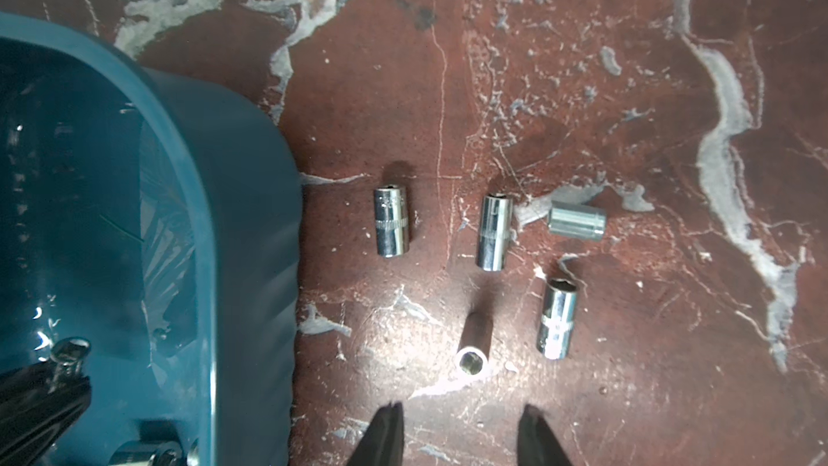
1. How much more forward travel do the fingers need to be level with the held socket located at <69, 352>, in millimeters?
56
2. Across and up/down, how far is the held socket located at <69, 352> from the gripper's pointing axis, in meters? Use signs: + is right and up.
-0.162, -0.037
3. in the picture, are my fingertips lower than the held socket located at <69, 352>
yes
